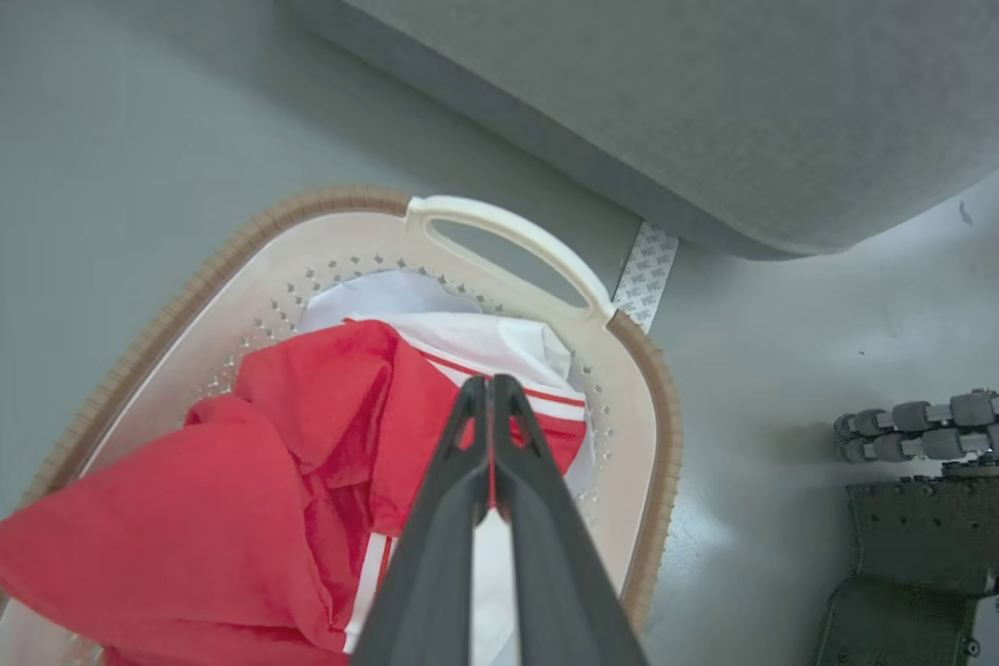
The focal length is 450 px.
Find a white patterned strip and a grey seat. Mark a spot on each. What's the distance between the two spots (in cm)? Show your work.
White patterned strip: at (646, 277), depth ~ 40.9 cm
Grey seat: at (721, 111), depth ~ 24.0 cm
Gap in the image plane ~ 6.5 cm
Depth gap = 40.9 - 24.0 = 16.9 cm
Total distance = sqrt(gap in the image plane**2 + depth gap**2) = sqrt(6.5**2 + 16.9**2) = 18.1 cm
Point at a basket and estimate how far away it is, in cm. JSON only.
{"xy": [499, 216], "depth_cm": 20.3}
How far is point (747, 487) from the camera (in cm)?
38.6
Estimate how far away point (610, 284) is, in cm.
40.4
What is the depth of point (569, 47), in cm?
24.8
